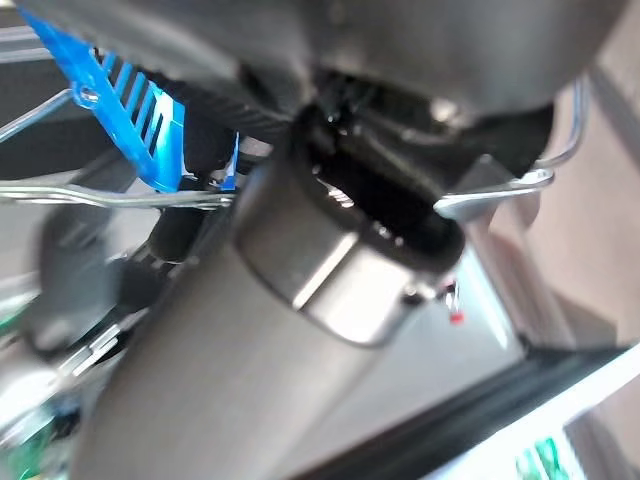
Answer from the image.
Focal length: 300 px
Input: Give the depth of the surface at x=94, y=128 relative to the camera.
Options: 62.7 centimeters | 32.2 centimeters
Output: 62.7 centimeters
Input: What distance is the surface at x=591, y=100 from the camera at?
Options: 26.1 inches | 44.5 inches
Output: 26.1 inches
